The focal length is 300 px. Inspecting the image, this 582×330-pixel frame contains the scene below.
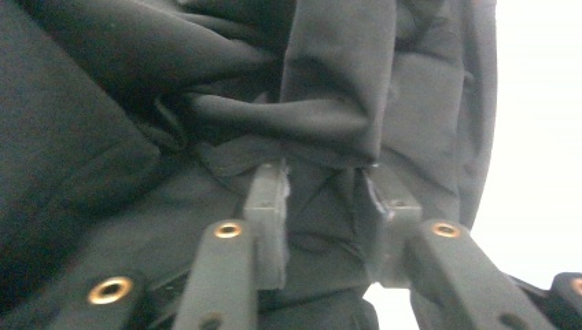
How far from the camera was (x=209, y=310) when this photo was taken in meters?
0.050

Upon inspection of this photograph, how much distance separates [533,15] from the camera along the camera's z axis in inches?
9.76

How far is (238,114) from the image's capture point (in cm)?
11.4

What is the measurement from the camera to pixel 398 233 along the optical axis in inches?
2.91

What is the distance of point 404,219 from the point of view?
0.242ft
